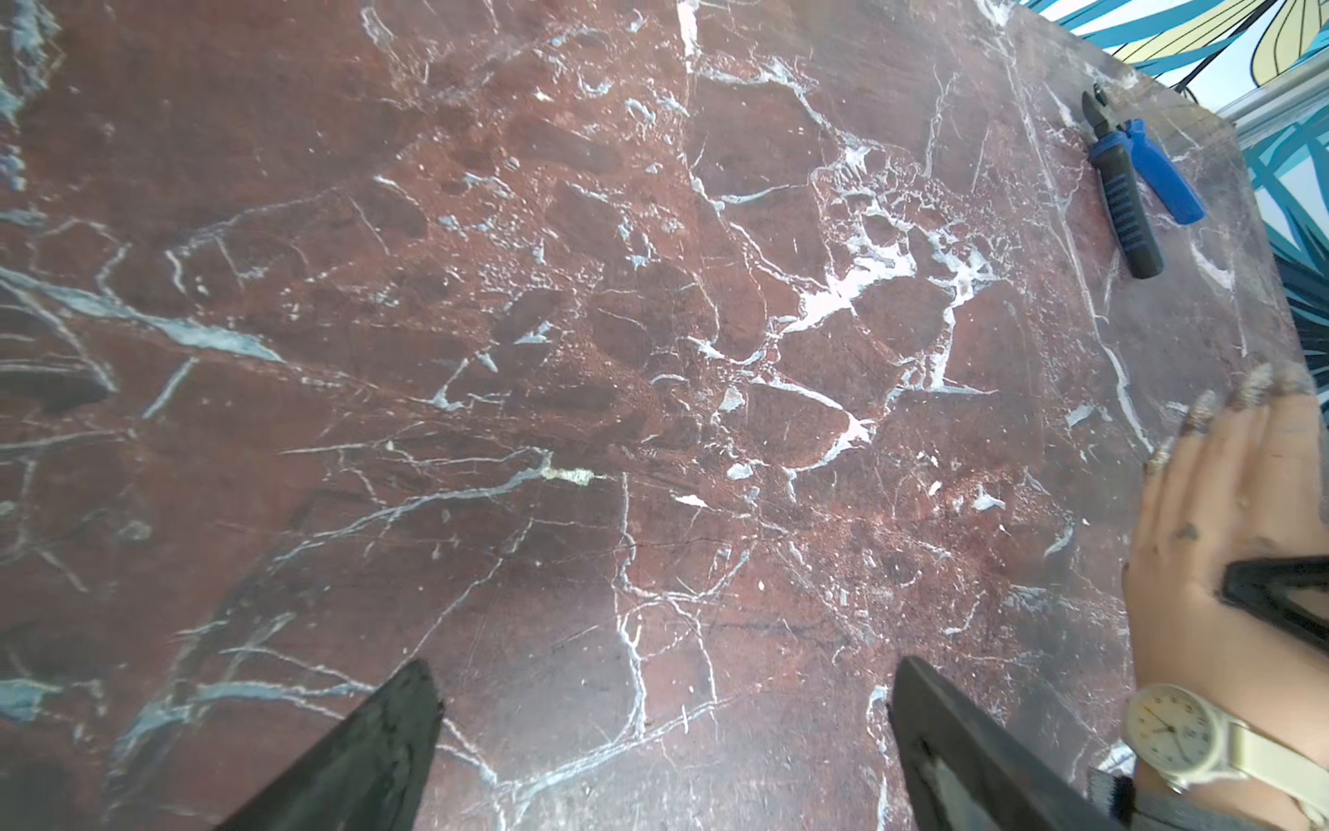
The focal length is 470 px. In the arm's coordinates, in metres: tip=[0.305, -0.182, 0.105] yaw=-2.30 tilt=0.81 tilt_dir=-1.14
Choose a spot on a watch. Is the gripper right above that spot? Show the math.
Watch: pixel (1183, 737)
Where the gripper would land: (571, 617)
Error right in the image ≈ 0.258 m
Error up in the image ≈ -0.053 m
Image right, in the arm's axes = (cos(yaw), sin(yaw)) = (cos(-2.30), sin(-2.30)) = (-0.666, -0.746)
Image up, in the arm's axes = (-sin(yaw), cos(yaw)) = (0.746, -0.666)
Move = error right × image right + error up × image up = 0.258 × (-0.666, -0.746) + (-0.053) × (0.746, -0.666) = (-0.211, -0.157) m
Target = tip + move = (0.305, -0.182) + (-0.211, -0.157) = (0.094, -0.339) m
Length of the move = √((-0.211)² + (-0.157)²) = 0.263 m
Lined up (within 0.02 m)? 0.263 ≥ 0.02, so no
